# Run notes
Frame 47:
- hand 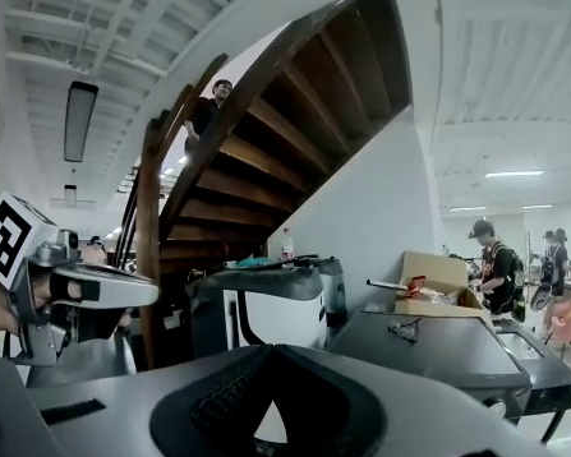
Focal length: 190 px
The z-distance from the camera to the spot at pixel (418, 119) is 1.62m.
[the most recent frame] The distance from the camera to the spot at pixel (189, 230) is 1.56m.
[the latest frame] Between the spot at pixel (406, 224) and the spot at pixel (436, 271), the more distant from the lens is the spot at pixel (406, 224).
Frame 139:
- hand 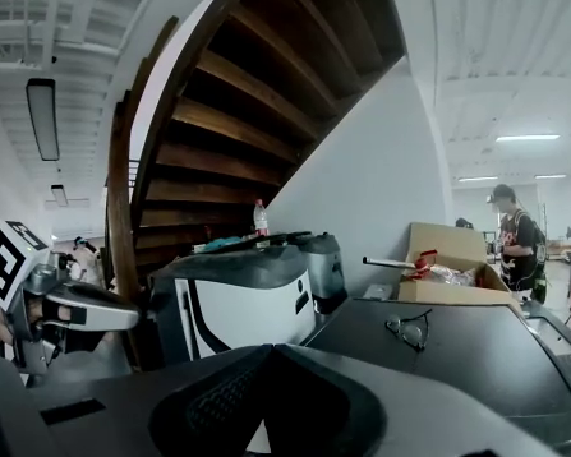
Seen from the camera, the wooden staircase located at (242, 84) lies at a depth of 0.93m.
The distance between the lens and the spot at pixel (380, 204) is 1.55m.
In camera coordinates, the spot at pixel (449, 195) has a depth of 1.50m.
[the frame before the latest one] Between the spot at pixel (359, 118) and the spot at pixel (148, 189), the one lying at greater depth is the spot at pixel (359, 118).
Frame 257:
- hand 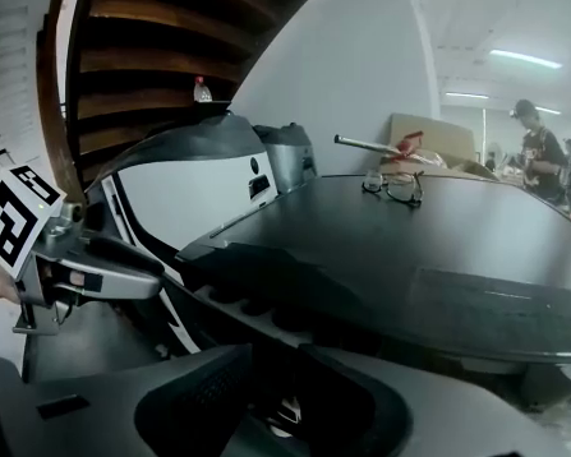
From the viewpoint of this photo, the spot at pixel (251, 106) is 1.52m away.
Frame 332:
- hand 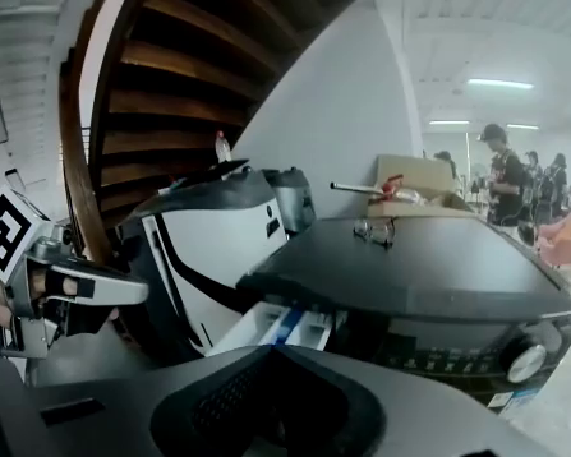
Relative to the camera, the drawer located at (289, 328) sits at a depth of 0.30m.
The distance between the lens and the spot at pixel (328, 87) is 1.42m.
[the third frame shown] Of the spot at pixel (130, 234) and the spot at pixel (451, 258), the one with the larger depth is the spot at pixel (130, 234).
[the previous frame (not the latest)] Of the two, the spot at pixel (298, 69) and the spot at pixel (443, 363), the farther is the spot at pixel (298, 69).
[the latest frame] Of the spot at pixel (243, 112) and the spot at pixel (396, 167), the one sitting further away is the spot at pixel (243, 112).
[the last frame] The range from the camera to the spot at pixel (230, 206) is 0.59m.
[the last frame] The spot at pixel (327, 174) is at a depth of 1.68m.
